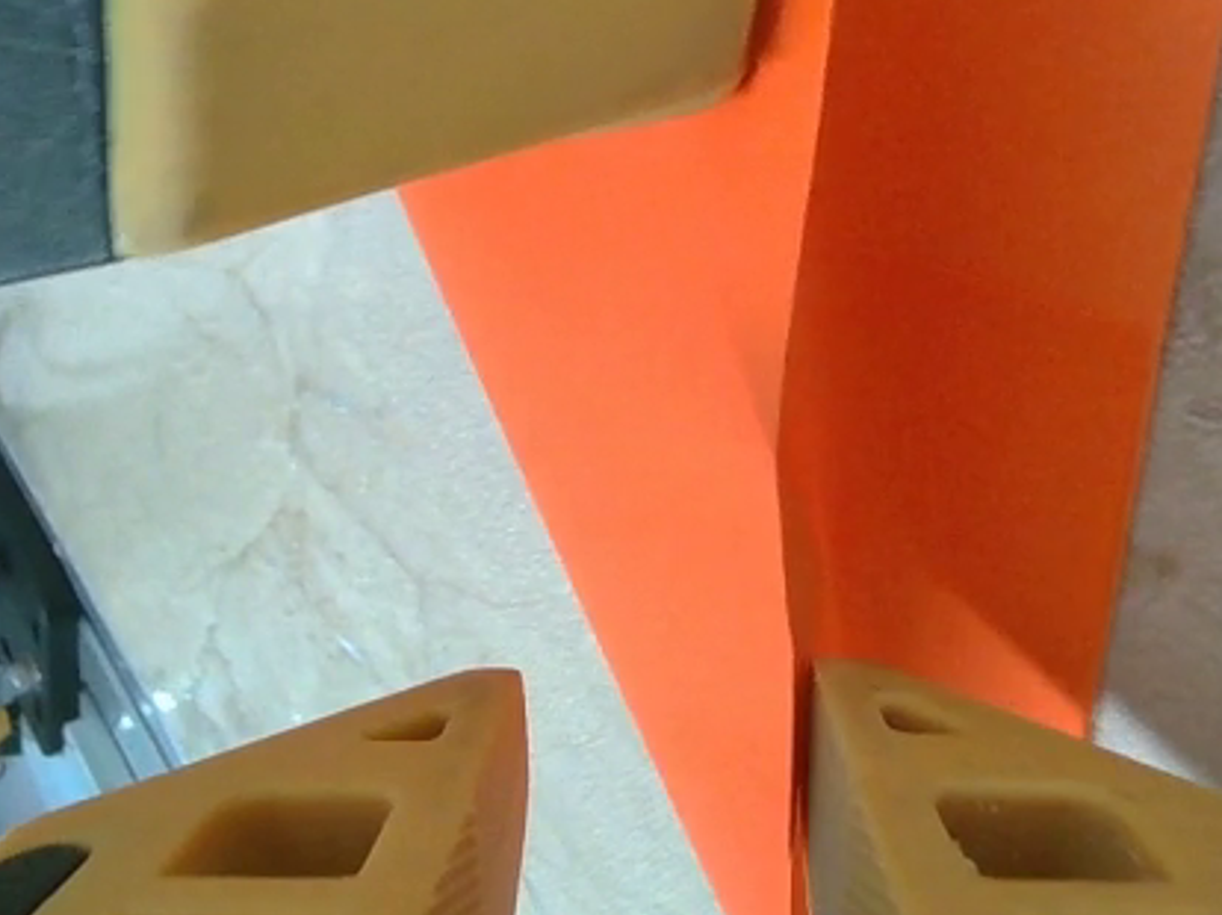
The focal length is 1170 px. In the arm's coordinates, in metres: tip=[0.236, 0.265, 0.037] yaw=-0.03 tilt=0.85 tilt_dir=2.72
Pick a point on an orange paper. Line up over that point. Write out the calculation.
Orange paper: pixel (816, 340)
Going straight down, the gripper lands at: (854, 623)
Error right in the picture ≈ -0.007 m
Error up in the picture ≈ 0.026 m
Picture right, in the arm's axes = (cos(yaw), sin(yaw)) = (cos(-0.03), sin(-0.03)) = (1.000, -0.030)
Picture up, in the arm's axes = (-sin(yaw), cos(yaw)) = (0.030, 1.000)
Move = error right × picture right + error up × picture up = -0.007 × (1.000, -0.030) + 0.026 × (0.030, 1.000) = (-0.006, 0.026) m
New position = tip + move = (0.236, 0.265) + (-0.006, 0.026) = (0.230, 0.291) m
Length of the move = √((-0.006)² + 0.026²) = 0.027 m
Lined up before the move (within 0.02 m)? 0.027 ≥ 0.02, so no
